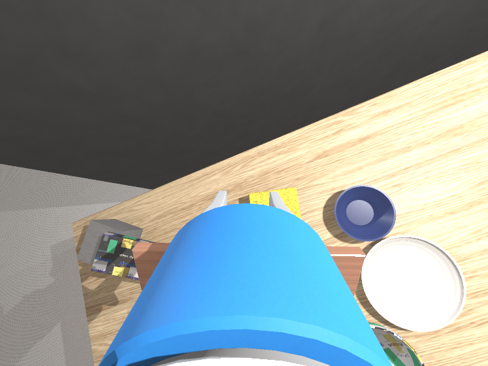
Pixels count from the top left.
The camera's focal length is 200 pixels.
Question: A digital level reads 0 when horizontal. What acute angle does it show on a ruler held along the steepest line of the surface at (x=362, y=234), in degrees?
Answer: 42 deg

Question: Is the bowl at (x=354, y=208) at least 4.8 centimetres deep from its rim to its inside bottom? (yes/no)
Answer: no

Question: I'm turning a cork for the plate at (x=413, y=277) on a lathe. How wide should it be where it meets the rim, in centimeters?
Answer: 15.6 centimetres

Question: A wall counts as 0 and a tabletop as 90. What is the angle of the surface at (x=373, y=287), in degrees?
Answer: 65 deg

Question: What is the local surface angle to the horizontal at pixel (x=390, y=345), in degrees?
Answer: 37 deg

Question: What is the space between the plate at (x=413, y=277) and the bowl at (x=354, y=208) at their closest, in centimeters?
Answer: 0.9 centimetres

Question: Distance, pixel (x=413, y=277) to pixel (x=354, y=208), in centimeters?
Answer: 15.9 centimetres

